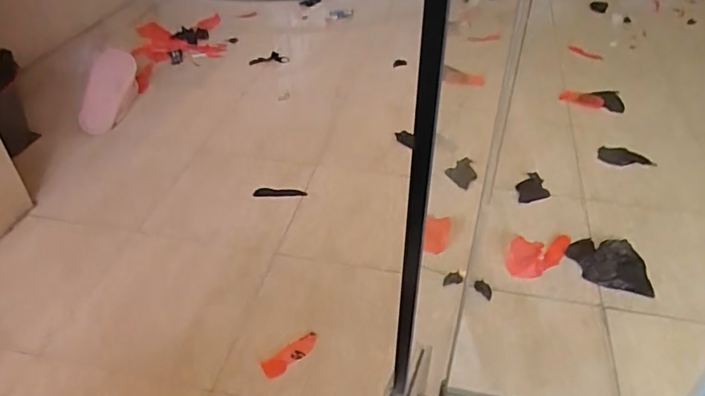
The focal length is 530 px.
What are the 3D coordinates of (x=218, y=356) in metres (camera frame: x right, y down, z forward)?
(-0.210, 0.248, 0.834)

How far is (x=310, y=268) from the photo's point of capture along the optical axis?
3.233ft

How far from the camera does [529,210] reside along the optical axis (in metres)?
1.09

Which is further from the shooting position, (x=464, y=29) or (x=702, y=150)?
(x=464, y=29)

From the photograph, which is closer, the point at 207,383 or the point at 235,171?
the point at 207,383

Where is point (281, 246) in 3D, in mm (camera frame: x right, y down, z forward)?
(-134, 92, 1009)

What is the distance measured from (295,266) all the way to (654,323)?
0.61 meters

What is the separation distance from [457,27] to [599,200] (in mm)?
785

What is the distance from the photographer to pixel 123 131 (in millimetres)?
1395

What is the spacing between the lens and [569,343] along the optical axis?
0.87m

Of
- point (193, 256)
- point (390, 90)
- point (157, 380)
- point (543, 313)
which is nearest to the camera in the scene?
point (157, 380)

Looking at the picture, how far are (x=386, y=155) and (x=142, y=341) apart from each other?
645 millimetres

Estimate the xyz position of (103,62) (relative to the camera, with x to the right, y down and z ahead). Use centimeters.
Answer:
(-68.7, -37.5, 147.4)

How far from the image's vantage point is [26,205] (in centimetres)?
112.9

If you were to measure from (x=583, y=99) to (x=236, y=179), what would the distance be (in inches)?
36.42

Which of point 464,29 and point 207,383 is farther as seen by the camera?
point 464,29

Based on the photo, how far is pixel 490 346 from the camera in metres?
0.87

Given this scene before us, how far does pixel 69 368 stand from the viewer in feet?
2.77

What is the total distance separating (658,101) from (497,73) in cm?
42.4

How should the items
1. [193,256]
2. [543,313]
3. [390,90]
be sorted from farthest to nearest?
[390,90] > [193,256] > [543,313]

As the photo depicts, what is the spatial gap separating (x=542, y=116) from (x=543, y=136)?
6.9cm

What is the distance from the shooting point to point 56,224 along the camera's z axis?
1.12 m

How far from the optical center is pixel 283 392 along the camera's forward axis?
80.8cm
